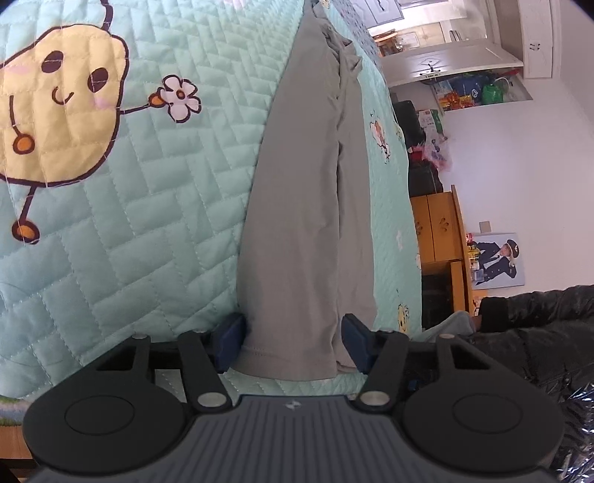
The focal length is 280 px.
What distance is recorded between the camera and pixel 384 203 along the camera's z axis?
1.696 ft

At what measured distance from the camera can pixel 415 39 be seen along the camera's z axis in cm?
278.0

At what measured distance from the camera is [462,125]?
197.9cm

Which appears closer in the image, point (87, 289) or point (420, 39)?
point (87, 289)

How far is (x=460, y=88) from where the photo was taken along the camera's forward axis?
2042 mm

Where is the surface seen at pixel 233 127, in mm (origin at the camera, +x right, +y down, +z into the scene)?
(-37, -80, 163)

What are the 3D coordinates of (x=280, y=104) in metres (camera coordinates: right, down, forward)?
(-0.010, -0.124, 0.209)

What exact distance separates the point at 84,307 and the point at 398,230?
612mm

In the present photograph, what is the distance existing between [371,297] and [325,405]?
28.1cm

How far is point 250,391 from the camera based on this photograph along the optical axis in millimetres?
143

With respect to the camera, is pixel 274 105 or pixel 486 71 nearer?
pixel 274 105

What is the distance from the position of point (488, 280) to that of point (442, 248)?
2.003ft

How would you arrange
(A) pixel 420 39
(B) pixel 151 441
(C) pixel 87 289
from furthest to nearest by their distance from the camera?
(A) pixel 420 39 > (C) pixel 87 289 > (B) pixel 151 441

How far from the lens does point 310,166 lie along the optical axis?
23.1 cm

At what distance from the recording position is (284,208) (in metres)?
0.19

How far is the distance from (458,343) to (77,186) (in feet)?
0.49

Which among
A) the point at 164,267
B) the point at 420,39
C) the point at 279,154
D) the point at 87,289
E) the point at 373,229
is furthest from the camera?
the point at 420,39

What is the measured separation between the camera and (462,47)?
79.17 inches

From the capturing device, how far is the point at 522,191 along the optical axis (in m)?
1.55

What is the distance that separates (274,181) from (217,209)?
2.26 inches

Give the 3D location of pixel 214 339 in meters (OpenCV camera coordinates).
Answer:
(-0.030, 0.034, 0.102)

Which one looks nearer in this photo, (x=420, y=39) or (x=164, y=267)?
(x=164, y=267)

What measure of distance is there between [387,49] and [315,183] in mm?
4478
